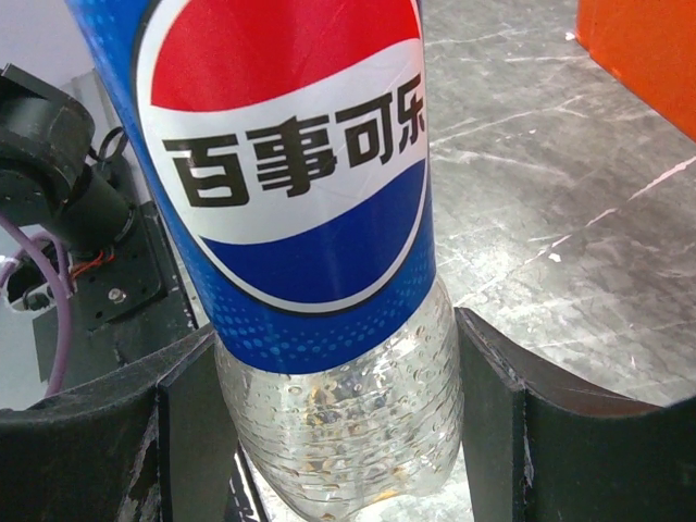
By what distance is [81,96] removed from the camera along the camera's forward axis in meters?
0.60

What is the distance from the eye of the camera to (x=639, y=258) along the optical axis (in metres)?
0.32

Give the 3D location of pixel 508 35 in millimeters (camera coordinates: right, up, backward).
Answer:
(165, 232, -473)

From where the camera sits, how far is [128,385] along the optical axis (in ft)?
0.28

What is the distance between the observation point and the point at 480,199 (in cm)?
37.5

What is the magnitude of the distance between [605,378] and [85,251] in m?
0.42

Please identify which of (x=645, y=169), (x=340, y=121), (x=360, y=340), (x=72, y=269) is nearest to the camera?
(x=340, y=121)

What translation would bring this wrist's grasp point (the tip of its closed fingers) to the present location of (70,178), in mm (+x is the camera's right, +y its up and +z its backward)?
(-200, 77, -195)

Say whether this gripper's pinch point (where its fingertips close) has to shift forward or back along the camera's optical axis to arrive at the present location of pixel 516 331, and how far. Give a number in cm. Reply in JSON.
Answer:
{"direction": "forward", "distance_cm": 16.2}

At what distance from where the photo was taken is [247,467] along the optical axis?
31.0cm

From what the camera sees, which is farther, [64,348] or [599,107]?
[599,107]

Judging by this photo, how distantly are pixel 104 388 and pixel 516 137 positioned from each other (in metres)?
0.39

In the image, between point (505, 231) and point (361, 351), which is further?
point (505, 231)

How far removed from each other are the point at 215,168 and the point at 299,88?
0.054 feet

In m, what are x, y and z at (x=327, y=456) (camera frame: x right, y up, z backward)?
(-0.004, -0.043, -0.105)

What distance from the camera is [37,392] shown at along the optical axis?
1.234 ft

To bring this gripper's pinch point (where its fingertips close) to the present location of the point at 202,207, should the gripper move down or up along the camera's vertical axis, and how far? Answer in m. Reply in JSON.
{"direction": "up", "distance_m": 0.026}

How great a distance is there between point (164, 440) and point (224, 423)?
3.4cm

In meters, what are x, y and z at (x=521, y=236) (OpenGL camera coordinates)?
(0.131, 0.018, -0.348)

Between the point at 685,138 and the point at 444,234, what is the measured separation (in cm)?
20.8

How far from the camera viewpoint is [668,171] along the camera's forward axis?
347 millimetres

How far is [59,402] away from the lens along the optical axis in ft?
0.26

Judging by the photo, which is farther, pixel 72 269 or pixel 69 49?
pixel 69 49

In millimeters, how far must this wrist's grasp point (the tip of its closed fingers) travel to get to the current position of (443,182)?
269

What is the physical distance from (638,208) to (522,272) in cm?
10.2

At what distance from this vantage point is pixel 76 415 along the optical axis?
66 millimetres

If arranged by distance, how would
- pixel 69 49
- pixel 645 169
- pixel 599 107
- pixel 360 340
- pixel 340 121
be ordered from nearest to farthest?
pixel 340 121
pixel 360 340
pixel 645 169
pixel 599 107
pixel 69 49
